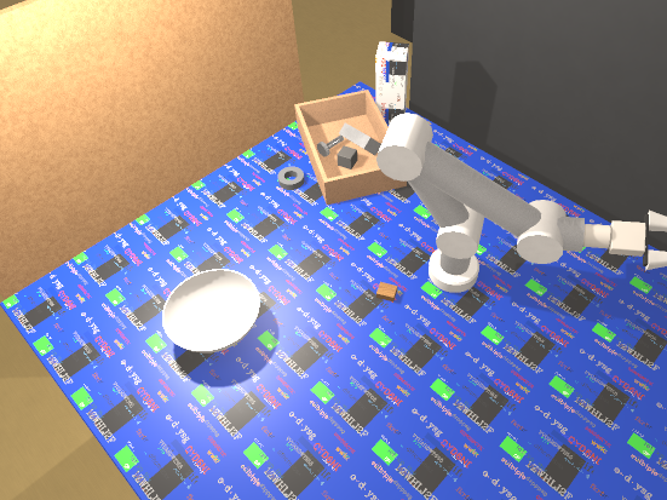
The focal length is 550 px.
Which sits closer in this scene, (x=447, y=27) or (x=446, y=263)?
(x=446, y=263)

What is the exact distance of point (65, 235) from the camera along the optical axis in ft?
5.118

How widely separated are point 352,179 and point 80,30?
0.701 m

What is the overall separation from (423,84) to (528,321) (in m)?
0.976

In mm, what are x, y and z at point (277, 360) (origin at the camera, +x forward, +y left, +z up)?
(1059, 105, -208)

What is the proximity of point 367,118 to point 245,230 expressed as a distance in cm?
48.2

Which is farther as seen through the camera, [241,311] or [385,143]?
[241,311]

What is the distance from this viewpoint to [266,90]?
69.71 inches

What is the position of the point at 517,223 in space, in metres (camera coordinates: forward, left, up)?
(0.936, -0.319, 0.046)

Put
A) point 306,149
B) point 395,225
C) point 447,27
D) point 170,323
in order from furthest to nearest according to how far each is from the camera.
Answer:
1. point 447,27
2. point 306,149
3. point 395,225
4. point 170,323

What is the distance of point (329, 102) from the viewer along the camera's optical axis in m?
1.434

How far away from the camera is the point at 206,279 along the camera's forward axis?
1.129 metres

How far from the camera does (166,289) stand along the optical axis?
1.177m

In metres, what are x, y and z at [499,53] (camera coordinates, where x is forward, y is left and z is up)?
(1.469, -0.453, 0.537)

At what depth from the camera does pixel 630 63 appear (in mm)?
1211

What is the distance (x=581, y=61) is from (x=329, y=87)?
169.2 centimetres

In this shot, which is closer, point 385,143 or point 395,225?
point 385,143

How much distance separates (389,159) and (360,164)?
47.5cm

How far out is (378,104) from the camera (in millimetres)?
1422

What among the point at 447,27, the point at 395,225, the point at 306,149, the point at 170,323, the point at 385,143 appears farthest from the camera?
the point at 447,27

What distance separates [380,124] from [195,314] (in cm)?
64.2

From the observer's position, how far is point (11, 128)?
1.297 metres

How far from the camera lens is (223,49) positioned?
1568mm
